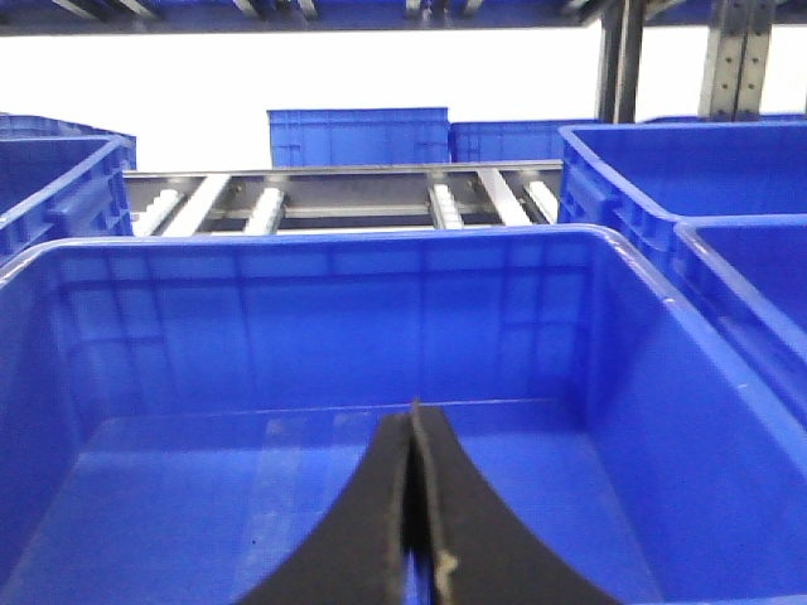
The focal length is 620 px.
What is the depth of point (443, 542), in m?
0.073
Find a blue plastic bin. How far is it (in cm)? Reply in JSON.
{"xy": [318, 138], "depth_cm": 128.6}
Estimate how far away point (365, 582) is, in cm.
6.5
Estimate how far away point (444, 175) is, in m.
1.028
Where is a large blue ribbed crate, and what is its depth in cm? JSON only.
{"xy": [199, 385], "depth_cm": 49.5}
